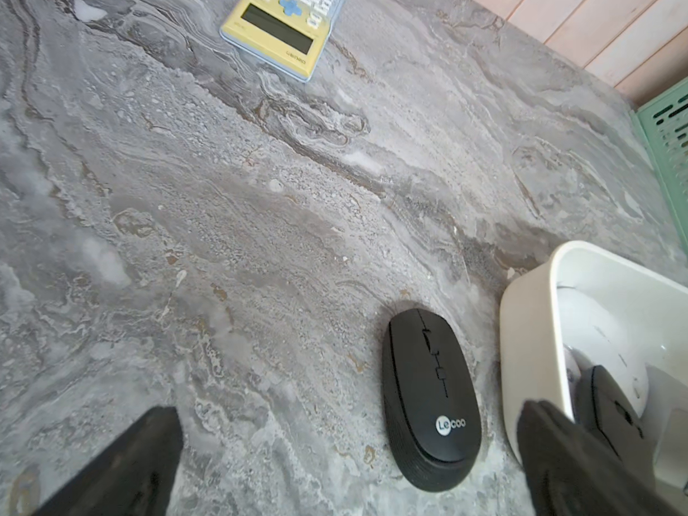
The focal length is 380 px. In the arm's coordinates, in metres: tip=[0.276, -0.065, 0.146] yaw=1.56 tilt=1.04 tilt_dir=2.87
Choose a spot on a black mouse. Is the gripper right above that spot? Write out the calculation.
Black mouse: at (427, 387)
Where the gripper would land: (251, 425)
Gap right in the picture ≈ 0.097 m
Gap up in the picture ≈ 0.018 m
Picture right, in the arm's axes = (cos(yaw), sin(yaw)) = (cos(1.56), sin(1.56)) = (0.011, 1.000)
Picture up, in the arm's axes = (-sin(yaw), cos(yaw)) = (-1.000, 0.011)
Move = gap right · picture right + gap up · picture up = 0.097 · (0.011, 1.000) + 0.018 · (-1.000, 0.011) = (-0.017, 0.097) m
Goal = tip + move = (0.276, -0.065) + (-0.017, 0.097) = (0.259, 0.032) m
Distance to move = √((-0.017)² + 0.097²) = 0.098 m
Lined up (within 0.02 m)? 0.098 ≥ 0.02, so no
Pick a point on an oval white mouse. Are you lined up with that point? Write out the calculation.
Oval white mouse: at (591, 329)
Where the gripper would land: (251, 425)
Gap right in the picture ≈ 0.266 m
Gap up in the picture ≈ 0.064 m
Picture right, in the arm's axes = (cos(yaw), sin(yaw)) = (cos(1.56), sin(1.56)) = (0.011, 1.000)
Picture up, in the arm's axes = (-sin(yaw), cos(yaw)) = (-1.000, 0.011)
Move = gap right · picture right + gap up · picture up = 0.266 · (0.011, 1.000) + 0.064 · (-1.000, 0.011) = (-0.061, 0.267) m
Goal = tip + move = (0.276, -0.065) + (-0.061, 0.267) = (0.215, 0.202) m
Distance to move = √((-0.061)² + 0.267²) = 0.274 m
Lined up (within 0.02 m)? 0.274 ≥ 0.02, so no
